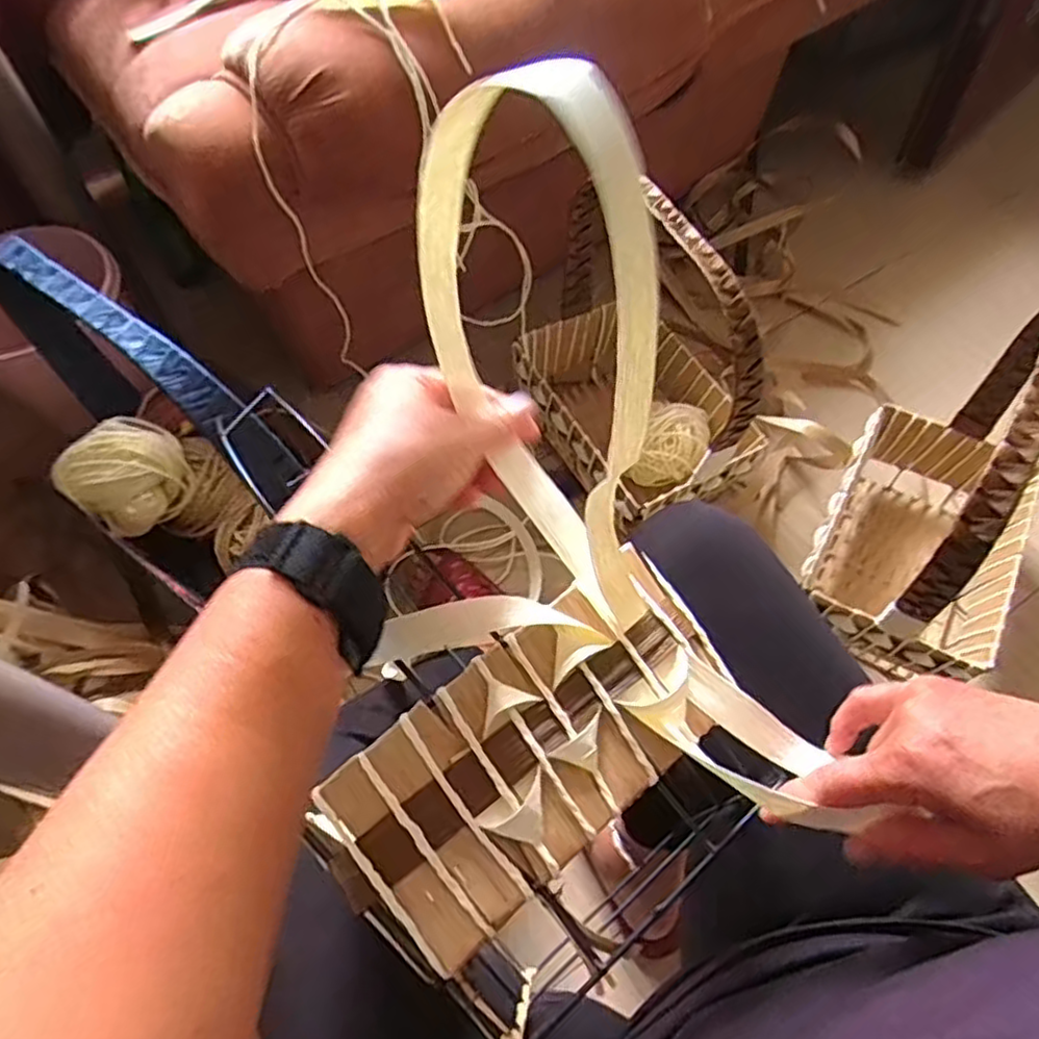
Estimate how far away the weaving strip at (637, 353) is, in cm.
33.5
